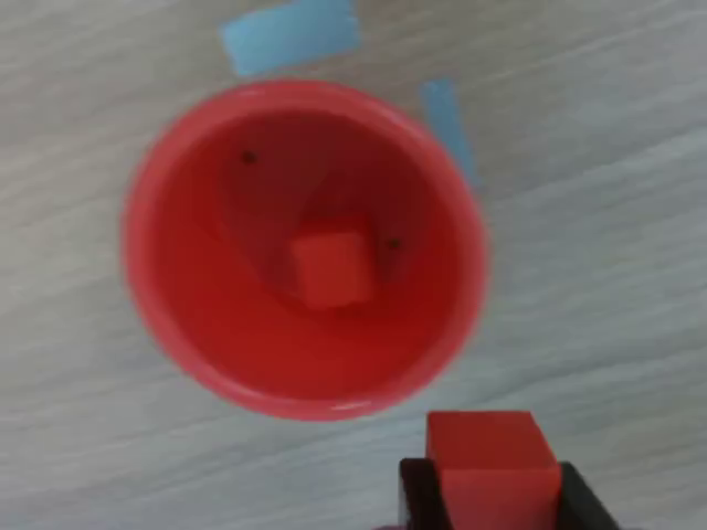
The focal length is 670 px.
The physical width of the red cup at 200,332 comes out to 94 millimetres.
